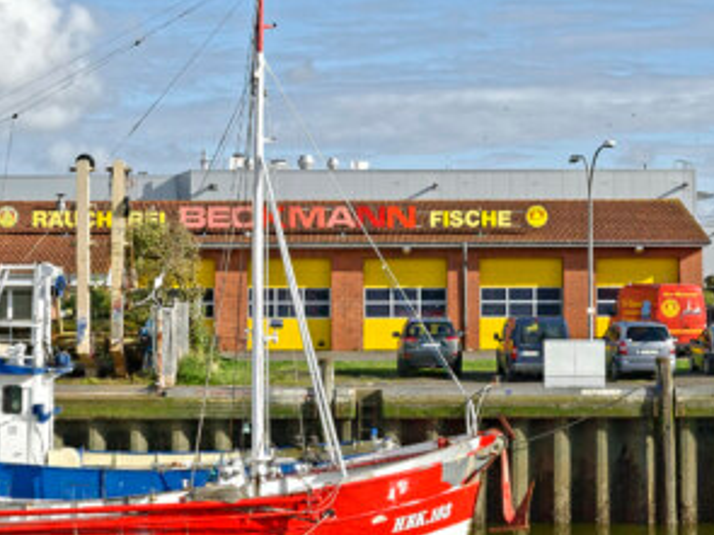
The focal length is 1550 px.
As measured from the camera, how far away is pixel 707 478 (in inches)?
1338

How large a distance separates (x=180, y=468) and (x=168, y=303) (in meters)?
15.4

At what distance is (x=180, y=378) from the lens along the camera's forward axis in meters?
40.5

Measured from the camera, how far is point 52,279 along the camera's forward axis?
35.1m

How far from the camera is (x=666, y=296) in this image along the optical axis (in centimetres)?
5120

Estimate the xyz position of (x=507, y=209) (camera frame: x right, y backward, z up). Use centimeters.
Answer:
(606, -6250, 235)

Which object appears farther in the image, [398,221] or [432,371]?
[398,221]

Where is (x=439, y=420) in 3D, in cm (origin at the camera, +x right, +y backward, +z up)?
(180, -3411, -334)

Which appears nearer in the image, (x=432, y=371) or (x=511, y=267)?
(x=432, y=371)

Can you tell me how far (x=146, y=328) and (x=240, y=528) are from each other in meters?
13.3

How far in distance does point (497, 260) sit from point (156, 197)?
69.1ft

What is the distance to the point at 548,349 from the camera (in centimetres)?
3534

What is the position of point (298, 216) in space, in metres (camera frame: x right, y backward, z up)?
(-2.28, -60.60, 1.99)

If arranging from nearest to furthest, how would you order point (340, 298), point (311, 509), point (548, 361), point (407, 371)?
point (311, 509) < point (548, 361) < point (407, 371) < point (340, 298)

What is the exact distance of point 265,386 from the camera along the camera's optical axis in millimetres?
30232

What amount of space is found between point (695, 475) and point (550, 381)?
3770mm

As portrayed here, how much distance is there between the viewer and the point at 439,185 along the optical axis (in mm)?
71706

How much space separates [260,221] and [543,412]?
27.1 feet

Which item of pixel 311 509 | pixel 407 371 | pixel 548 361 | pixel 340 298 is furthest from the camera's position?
pixel 340 298

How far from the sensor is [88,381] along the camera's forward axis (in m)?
40.0

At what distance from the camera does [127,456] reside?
106 ft

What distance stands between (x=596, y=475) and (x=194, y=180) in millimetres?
41421

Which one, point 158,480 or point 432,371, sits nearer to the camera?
point 158,480
